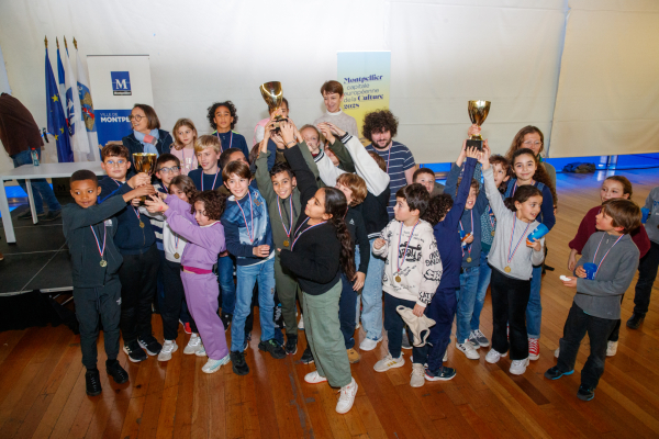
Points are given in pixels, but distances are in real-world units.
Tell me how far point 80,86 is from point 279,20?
3158 millimetres

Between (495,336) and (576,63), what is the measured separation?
21.7 ft

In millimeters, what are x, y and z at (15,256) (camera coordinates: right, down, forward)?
(-3299, 387, 4109)

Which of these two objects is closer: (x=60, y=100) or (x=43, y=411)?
(x=43, y=411)

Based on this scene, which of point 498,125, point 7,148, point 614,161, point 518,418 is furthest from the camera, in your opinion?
point 614,161

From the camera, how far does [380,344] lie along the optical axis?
3113 mm

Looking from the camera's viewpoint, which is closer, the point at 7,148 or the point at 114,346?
the point at 114,346

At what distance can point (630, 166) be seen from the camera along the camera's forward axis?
382 inches

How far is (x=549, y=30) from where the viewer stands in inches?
274

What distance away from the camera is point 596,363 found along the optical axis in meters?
2.42

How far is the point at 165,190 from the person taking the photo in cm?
310

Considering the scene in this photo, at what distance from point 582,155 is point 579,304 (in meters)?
6.52

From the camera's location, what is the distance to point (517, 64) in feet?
22.8

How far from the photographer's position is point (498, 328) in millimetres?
2768

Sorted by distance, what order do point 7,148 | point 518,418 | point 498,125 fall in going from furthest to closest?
point 498,125 → point 7,148 → point 518,418

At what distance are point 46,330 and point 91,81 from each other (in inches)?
145

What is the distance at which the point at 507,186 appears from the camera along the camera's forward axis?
2.99 metres

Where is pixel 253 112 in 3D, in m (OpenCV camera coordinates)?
(-1.23, -1.73, 6.29)

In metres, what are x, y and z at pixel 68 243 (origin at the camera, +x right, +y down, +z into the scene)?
(-1.64, 0.15, 2.46)

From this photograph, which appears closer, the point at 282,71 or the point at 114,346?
the point at 114,346

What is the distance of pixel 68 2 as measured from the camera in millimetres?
5535

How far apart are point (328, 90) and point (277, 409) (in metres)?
2.70

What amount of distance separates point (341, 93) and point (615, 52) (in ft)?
21.9
